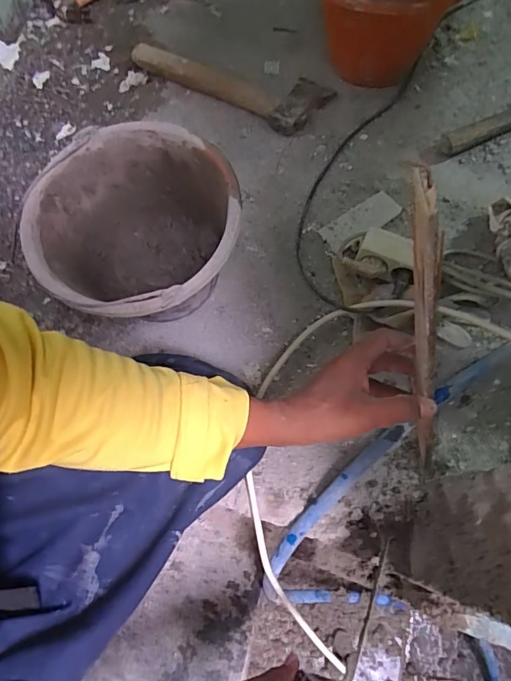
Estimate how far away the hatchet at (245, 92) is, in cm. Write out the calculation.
Opposite edges: (131, 51), (336, 95)
Real size ≈ 38.3 cm
Size in the image = √((336 - 131)² + (95 - 51)²) = 210 px
Focal length ≈ 430 px
Depth = focal length × real size / size in the image = 430 × 38.3 / 210 = 78.4 cm
